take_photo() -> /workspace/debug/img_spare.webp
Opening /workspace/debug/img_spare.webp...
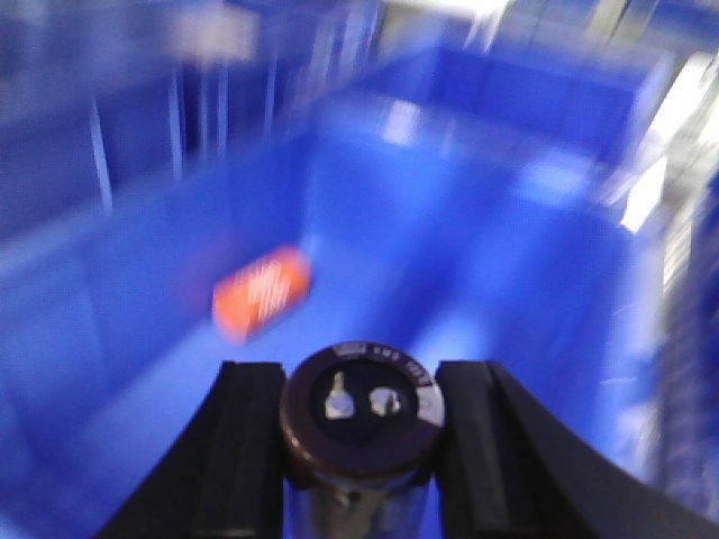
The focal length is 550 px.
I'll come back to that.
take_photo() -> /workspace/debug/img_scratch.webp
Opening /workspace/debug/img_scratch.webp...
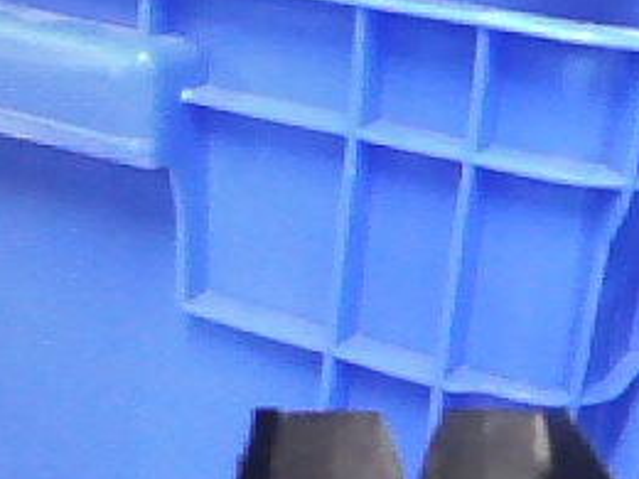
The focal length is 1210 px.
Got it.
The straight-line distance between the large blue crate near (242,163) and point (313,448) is 0.170 meters.
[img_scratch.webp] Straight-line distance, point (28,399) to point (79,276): 0.041 meters.
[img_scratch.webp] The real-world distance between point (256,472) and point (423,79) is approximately 0.152 meters.
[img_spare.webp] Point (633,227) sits 0.439 meters from the camera.
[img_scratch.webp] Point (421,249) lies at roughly 0.257 meters from the camera.
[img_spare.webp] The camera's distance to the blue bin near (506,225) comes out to 0.496 meters.
